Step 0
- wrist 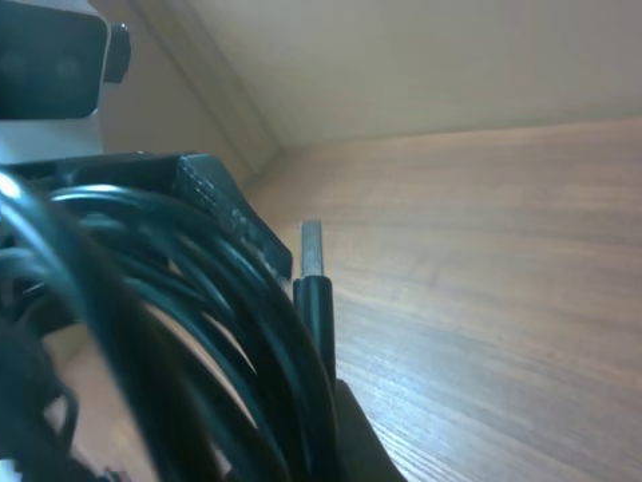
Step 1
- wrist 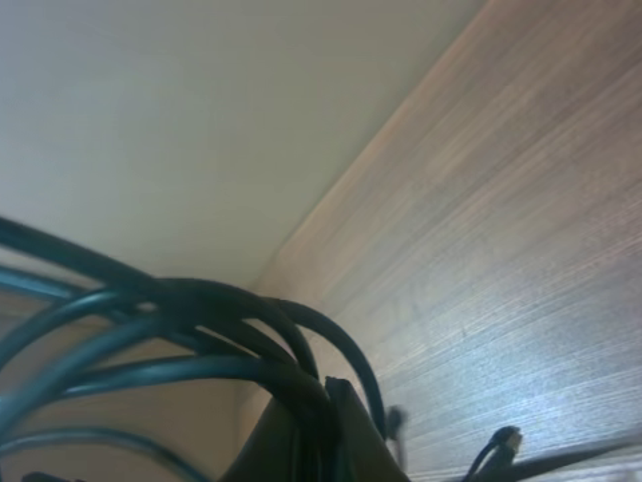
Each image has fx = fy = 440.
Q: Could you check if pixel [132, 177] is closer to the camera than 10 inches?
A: No.
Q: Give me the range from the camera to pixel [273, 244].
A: Around 38.8 inches.
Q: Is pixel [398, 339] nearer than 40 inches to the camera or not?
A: Yes.
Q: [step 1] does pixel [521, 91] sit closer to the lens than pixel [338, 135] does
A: Yes.
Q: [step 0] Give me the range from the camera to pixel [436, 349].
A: Around 18.4 inches.
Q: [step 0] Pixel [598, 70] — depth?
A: Around 22.4 inches.
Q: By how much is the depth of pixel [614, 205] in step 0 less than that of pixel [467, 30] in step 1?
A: 3.9 inches.
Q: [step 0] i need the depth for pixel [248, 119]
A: Around 43.1 inches.
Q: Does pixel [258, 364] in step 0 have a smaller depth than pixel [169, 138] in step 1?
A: Yes.
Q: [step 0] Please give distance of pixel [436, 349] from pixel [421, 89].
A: Around 19.0 inches.
